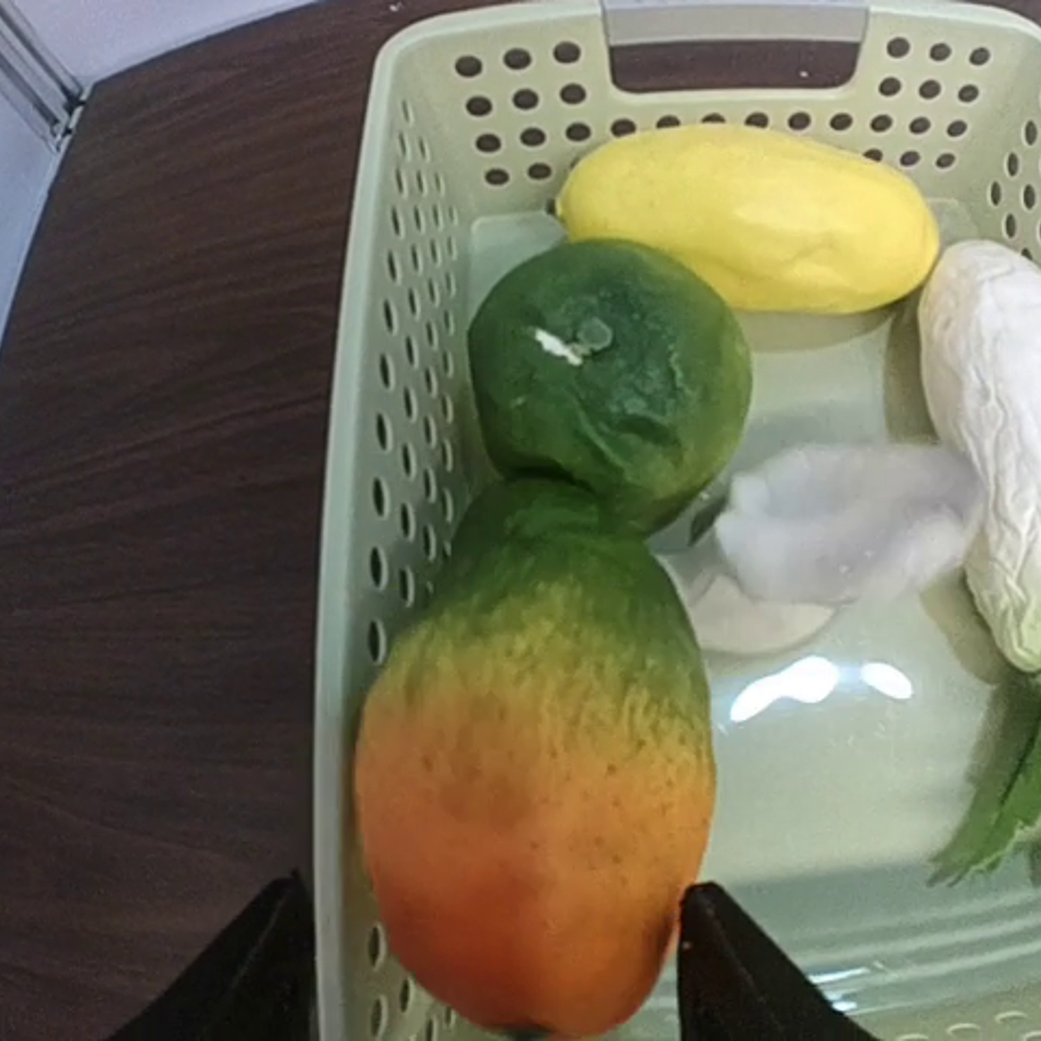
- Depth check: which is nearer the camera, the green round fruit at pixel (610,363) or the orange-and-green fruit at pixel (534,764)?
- The orange-and-green fruit.
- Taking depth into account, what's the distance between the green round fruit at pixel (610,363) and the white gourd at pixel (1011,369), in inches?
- 4.2 inches.
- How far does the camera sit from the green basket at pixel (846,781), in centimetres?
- 17.3 centimetres.
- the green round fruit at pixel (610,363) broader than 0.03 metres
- Yes.
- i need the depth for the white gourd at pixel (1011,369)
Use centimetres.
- 14.9 centimetres.
